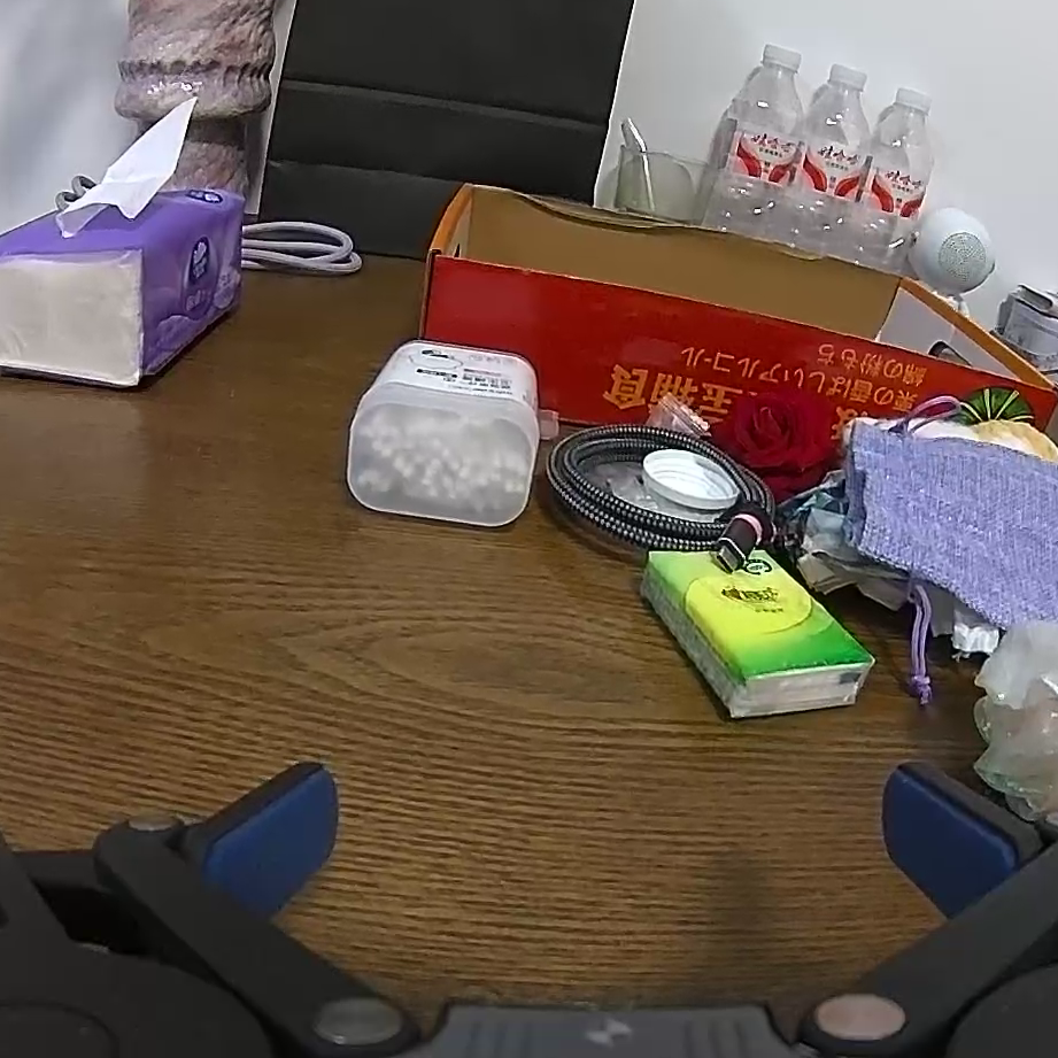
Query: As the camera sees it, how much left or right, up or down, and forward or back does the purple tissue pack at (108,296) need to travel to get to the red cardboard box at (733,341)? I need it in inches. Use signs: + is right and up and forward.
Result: (10.8, -0.6, 2.5)
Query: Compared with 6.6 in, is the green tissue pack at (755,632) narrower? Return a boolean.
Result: True
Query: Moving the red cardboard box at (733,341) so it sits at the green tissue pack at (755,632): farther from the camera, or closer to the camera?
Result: closer
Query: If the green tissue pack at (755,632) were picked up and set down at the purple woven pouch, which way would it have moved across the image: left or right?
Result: right
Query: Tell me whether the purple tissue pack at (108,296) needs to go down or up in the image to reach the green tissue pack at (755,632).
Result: down
